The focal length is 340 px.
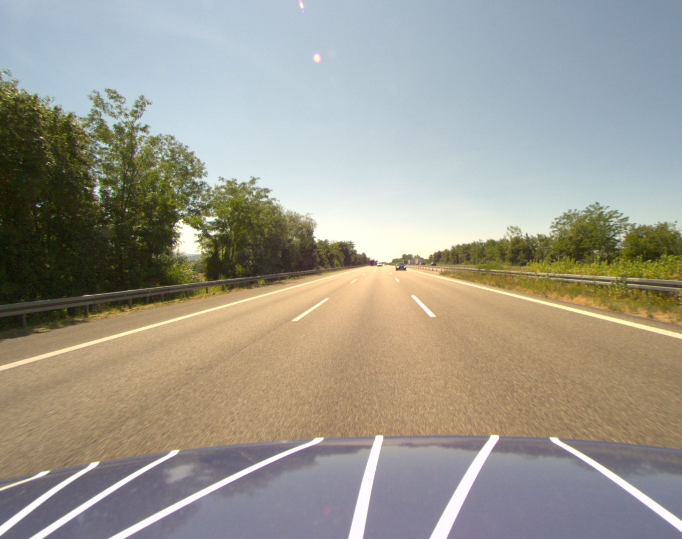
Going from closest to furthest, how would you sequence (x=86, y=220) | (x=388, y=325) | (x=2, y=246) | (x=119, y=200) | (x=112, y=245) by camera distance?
(x=388, y=325), (x=2, y=246), (x=86, y=220), (x=112, y=245), (x=119, y=200)

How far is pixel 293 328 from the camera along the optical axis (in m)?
9.14

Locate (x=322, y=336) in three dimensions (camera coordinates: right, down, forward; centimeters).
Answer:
(-36, 153, 791)

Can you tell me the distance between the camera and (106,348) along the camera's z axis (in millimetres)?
8076

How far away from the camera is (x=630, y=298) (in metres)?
10.3

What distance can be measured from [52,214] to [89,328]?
316 inches

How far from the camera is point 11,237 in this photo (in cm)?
1321

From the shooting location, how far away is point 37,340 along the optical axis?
9.62 metres

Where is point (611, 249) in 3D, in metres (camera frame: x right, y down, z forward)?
(39.47, -2.86, 45.05)

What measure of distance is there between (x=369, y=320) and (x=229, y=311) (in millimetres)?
6091

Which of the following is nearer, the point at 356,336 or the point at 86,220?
the point at 356,336

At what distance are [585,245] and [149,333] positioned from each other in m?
53.3

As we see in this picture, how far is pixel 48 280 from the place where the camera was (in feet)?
48.9

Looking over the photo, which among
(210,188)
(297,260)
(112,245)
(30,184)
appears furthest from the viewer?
(297,260)

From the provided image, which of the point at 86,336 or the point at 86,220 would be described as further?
the point at 86,220

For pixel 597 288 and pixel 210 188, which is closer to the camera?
pixel 597 288

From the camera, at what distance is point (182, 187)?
31.5 metres

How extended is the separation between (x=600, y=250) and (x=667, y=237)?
1691 cm

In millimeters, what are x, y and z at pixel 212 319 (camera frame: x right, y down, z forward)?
(-4006, 1590, 11500)

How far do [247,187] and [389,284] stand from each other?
17.1 metres

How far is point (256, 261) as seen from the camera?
125 ft

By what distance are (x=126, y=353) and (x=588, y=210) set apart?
57.7 m

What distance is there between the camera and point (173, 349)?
24.6ft
